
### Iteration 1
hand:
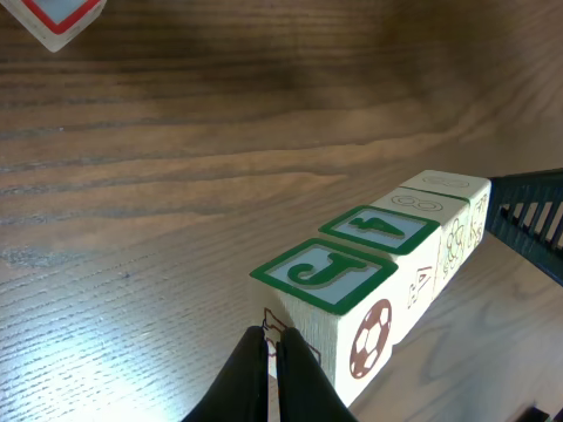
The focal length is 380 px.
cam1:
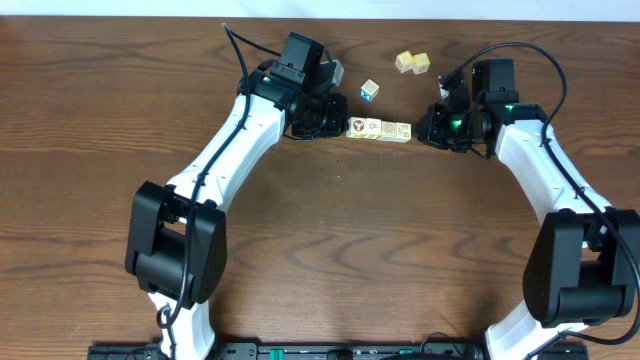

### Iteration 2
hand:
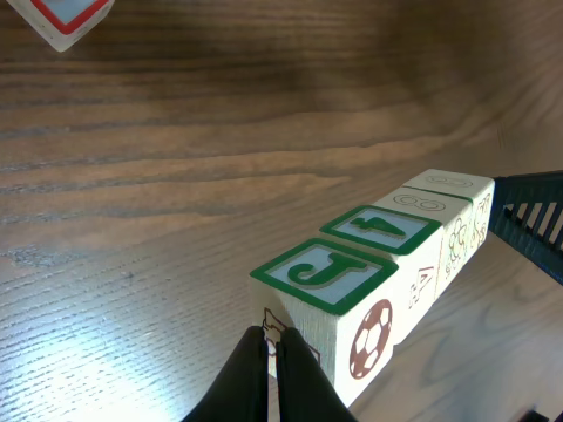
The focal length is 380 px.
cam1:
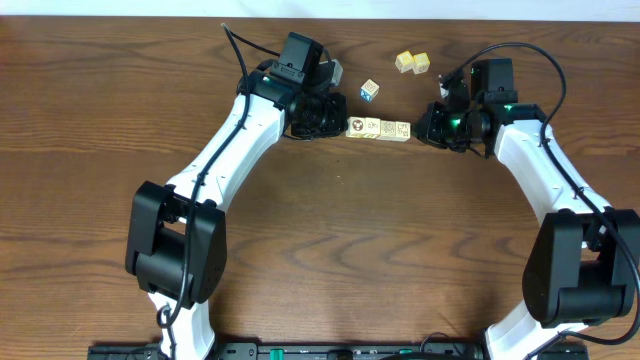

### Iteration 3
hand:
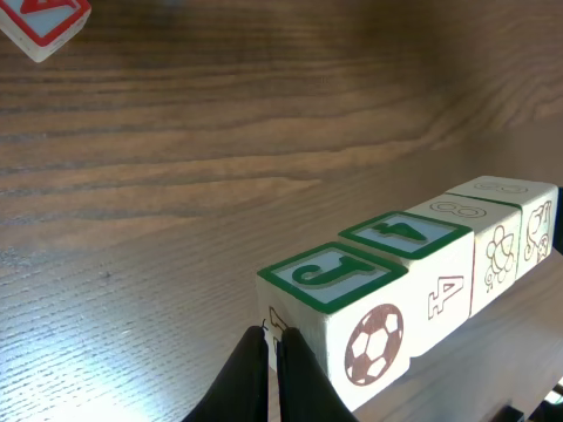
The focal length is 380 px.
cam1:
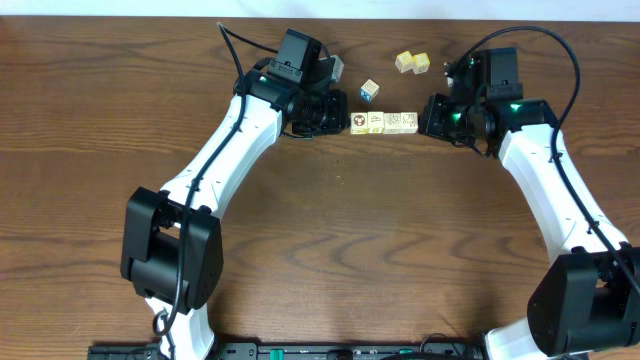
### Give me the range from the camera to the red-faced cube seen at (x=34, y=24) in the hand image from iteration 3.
15.2 centimetres

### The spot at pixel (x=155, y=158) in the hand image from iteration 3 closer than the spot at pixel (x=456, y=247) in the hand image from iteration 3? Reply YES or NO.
NO

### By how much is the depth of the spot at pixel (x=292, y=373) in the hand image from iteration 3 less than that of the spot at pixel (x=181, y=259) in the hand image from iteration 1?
14.7 centimetres

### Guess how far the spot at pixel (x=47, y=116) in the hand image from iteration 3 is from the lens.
18.5 centimetres

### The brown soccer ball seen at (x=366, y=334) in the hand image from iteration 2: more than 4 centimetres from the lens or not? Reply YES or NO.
YES

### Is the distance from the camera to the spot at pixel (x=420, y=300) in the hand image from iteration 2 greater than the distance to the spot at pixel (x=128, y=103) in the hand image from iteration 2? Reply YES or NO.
NO

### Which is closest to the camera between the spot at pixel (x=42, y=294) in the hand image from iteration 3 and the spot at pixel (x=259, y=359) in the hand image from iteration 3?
the spot at pixel (x=259, y=359) in the hand image from iteration 3

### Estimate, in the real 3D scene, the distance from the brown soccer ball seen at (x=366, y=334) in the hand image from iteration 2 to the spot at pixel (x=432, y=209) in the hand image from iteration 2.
5.7 centimetres

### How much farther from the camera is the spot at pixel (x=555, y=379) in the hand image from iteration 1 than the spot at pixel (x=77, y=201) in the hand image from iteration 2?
37.3 centimetres

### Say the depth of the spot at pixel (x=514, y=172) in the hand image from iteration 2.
41.1 centimetres

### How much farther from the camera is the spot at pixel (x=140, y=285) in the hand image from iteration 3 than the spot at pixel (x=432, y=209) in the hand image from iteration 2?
8.9 centimetres

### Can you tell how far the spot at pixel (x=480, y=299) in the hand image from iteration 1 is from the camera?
40.5 centimetres

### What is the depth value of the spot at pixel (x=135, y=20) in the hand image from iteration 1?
18.8 centimetres

